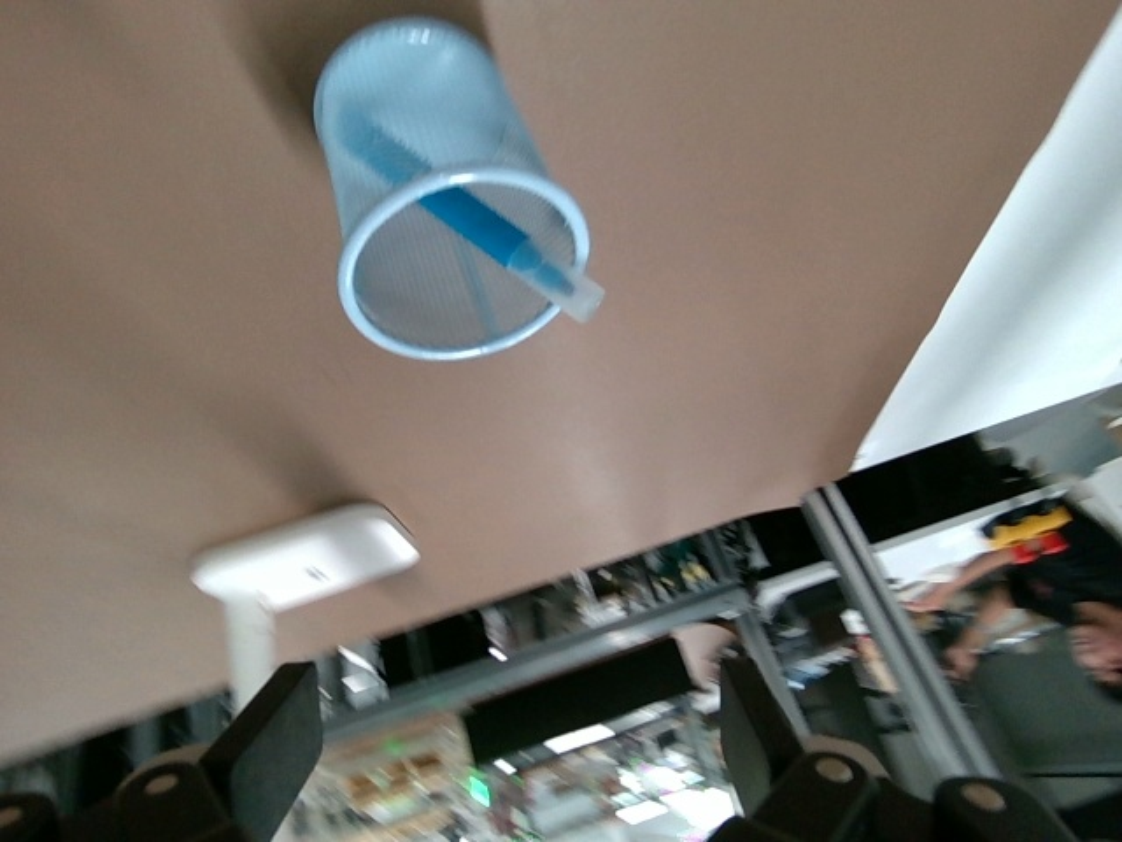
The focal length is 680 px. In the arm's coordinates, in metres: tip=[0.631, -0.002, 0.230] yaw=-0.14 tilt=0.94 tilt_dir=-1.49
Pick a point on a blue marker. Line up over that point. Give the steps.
Blue marker: at (460, 214)
Going straight down, the gripper lands at: (373, 114)
Gap right in the image ≈ 0.021 m
Gap up in the image ≈ -0.001 m
Image right, in the arm's axes = (cos(yaw), sin(yaw)) = (cos(-0.14), sin(-0.14)) = (0.990, -0.140)
Image up, in the arm's axes = (-sin(yaw), cos(yaw)) = (0.140, 0.990)
Move = gap right × image right + gap up × image up = 0.021 × (0.990, -0.140) + (-0.001) × (0.140, 0.990) = (0.021, -0.004) m
Goal = tip + move = (0.631, -0.002) + (0.021, -0.004) = (0.652, -0.006) m
Length of the move = √(0.021² + (-0.004)²) = 0.021 m
Lined up to begin with (within 0.02 m)? 0.021 ≥ 0.02, so no
